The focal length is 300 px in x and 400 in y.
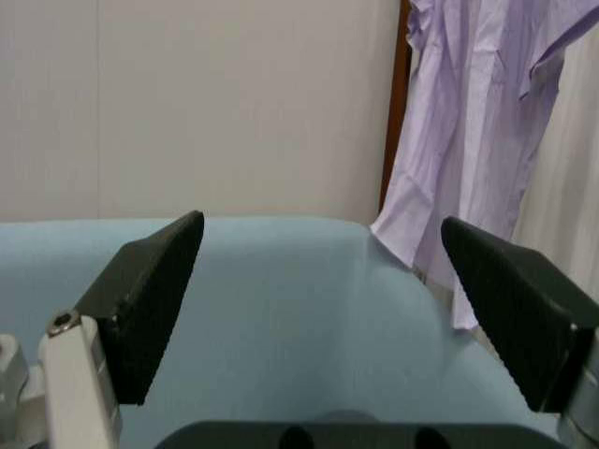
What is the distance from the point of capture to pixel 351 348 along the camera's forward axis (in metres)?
0.756

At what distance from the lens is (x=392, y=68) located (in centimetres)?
89.3

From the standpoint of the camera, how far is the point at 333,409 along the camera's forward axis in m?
0.781

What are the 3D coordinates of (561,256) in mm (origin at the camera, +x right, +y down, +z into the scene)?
(750, 63, 857)

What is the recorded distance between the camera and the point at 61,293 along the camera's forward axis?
41.7 centimetres

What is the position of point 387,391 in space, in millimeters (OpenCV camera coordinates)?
(216, 292, 719)

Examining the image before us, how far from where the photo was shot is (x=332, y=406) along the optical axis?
776 mm

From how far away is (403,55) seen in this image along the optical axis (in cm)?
84.4

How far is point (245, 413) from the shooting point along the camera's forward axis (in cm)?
62.1

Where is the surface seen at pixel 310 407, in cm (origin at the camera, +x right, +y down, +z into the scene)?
(3.2, 32.4, 72.6)

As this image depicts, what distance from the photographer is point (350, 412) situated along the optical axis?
80.0cm

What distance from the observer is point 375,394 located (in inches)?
29.45
